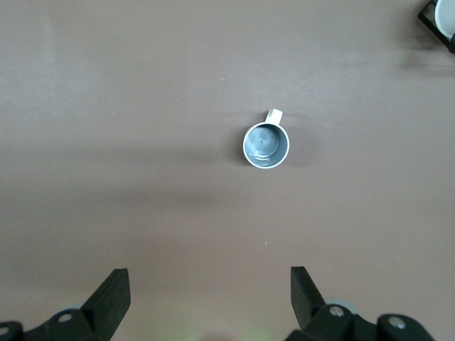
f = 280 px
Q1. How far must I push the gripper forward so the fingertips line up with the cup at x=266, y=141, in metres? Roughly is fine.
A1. 0.42

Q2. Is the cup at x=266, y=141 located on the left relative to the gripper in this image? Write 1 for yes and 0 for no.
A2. 0

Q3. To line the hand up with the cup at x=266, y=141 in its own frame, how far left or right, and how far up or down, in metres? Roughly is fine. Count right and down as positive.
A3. (0.09, -0.07)

